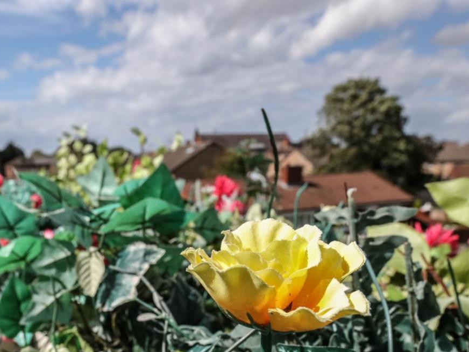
Prompt: Next: overall length of the yellow flower at (280, 276).
Response: 7.6 cm

Prompt: Find the depth of the green stem at (388, 324).
Response: 27.9 cm

Prompt: How far is the green stem at (388, 324) away from the yellow flower at (280, 276)?
Response: 9.4 cm

